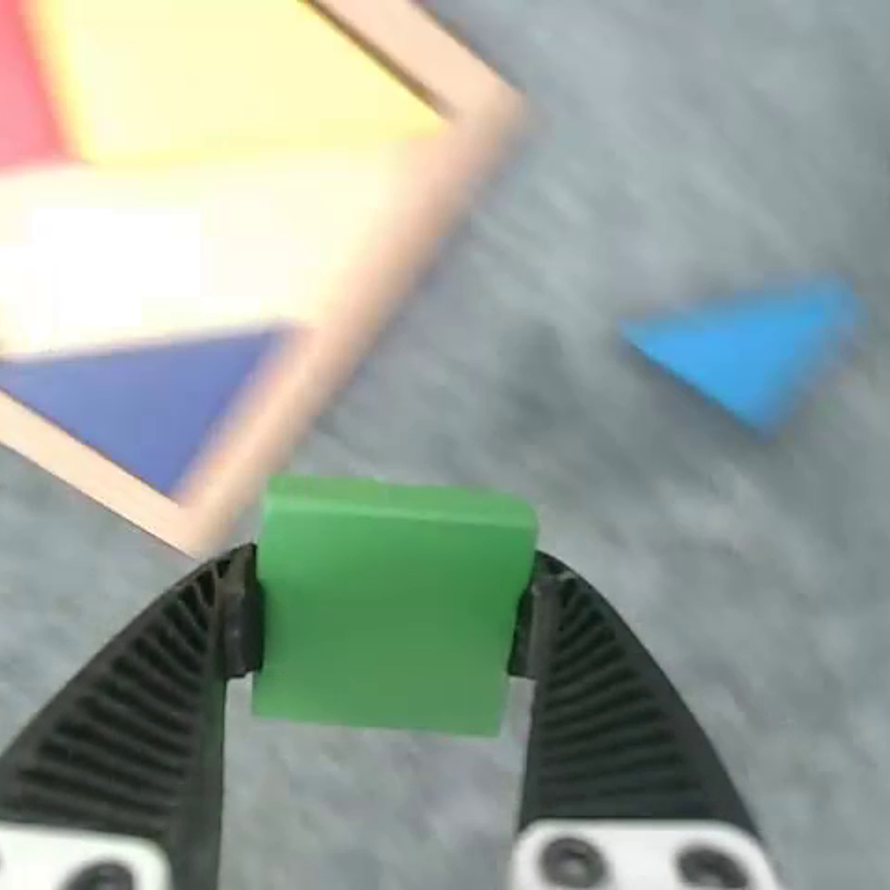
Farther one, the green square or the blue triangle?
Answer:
The blue triangle
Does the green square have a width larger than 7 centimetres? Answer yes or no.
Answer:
No
